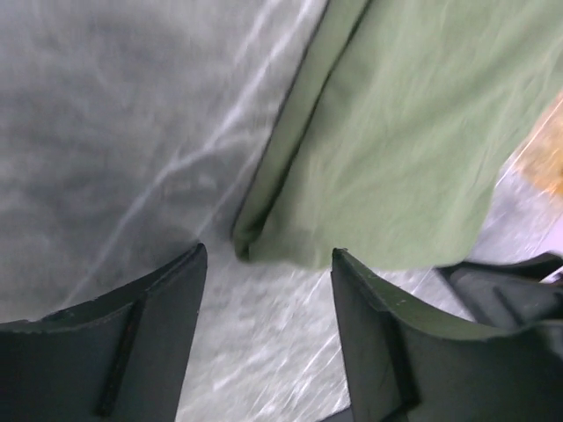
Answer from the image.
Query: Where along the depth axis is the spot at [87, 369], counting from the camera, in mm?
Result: 60 mm
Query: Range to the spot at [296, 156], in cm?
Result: 14.7 cm
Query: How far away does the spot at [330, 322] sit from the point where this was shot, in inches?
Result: 10.2 in
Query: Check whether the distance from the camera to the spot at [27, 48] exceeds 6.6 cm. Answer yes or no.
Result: Yes
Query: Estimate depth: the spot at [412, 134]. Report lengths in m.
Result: 0.186 m
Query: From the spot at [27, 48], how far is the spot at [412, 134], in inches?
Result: 6.6 in
